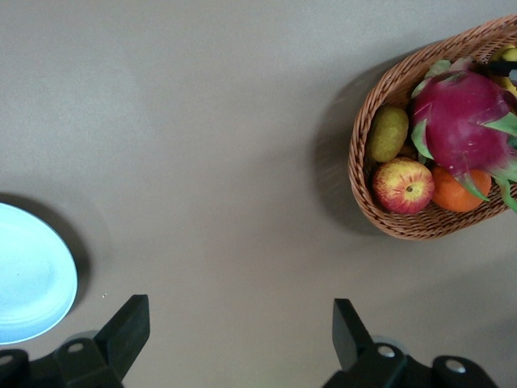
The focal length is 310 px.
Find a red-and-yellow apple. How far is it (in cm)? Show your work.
Position in the image: (404, 185)
Opposite edges: (376, 198), (431, 174)
Span in the image = sqrt((431 - 376)^2 + (198 - 174)^2) = 60 px
True span ≈ 7.0 cm
Distance = focal length * true span / span in the image = 310 * 7.0 / 60 = 36.2 cm
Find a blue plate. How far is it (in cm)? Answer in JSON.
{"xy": [32, 274], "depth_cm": 40.7}
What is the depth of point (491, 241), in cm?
52.6
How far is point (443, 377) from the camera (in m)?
0.092
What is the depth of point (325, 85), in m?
0.405
